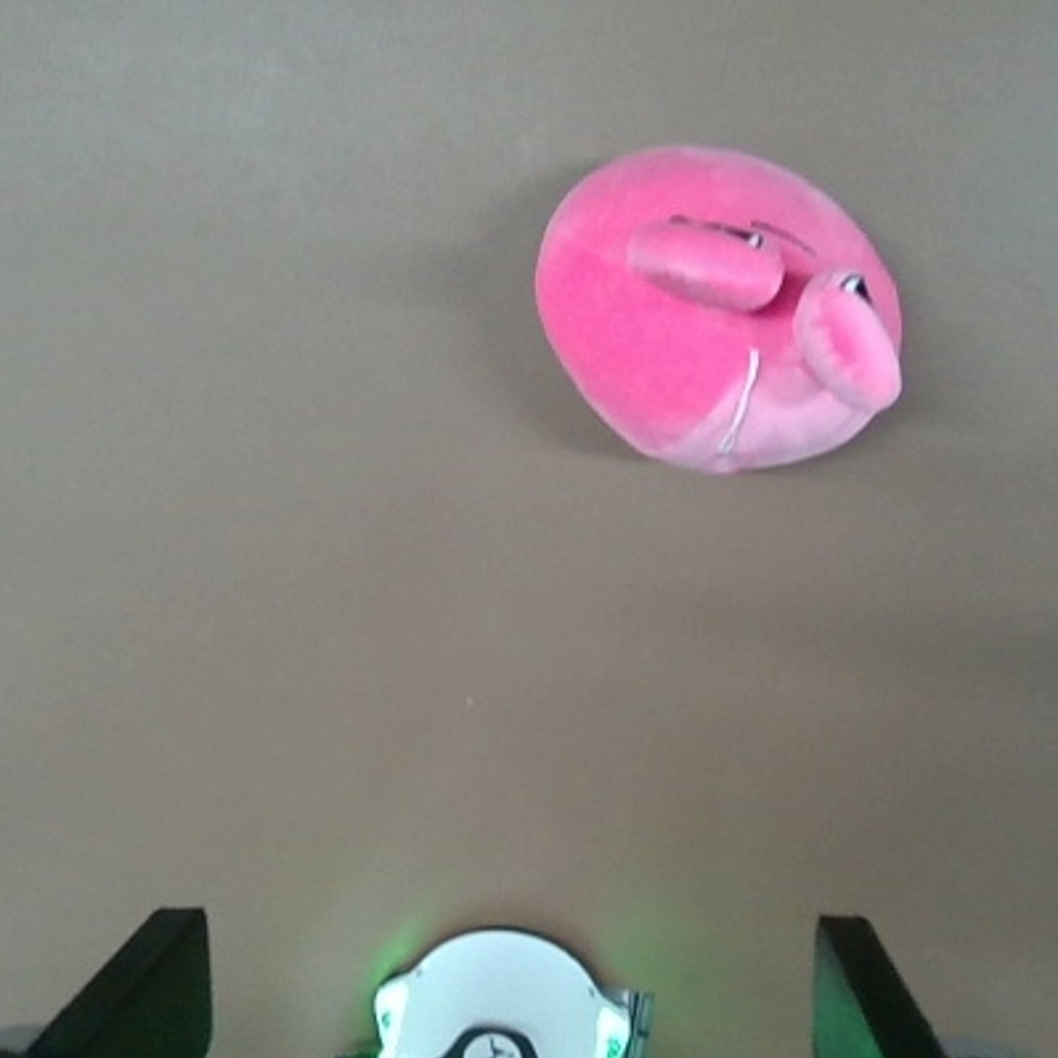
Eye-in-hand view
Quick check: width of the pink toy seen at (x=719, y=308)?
About 5.9 in
